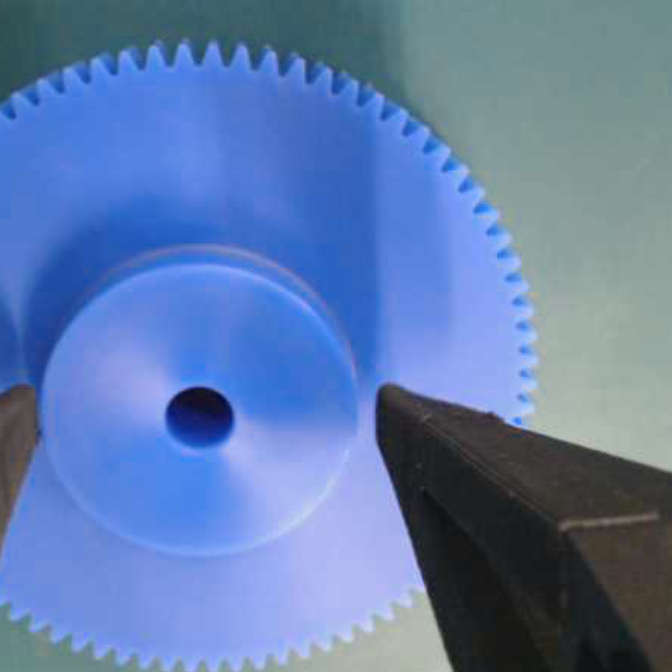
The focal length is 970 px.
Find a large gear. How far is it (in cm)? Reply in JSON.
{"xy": [201, 358], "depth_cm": 19.0}
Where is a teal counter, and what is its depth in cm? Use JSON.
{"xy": [619, 196], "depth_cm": 20.1}
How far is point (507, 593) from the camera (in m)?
0.131
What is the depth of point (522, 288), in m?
0.197
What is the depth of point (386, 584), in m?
0.217
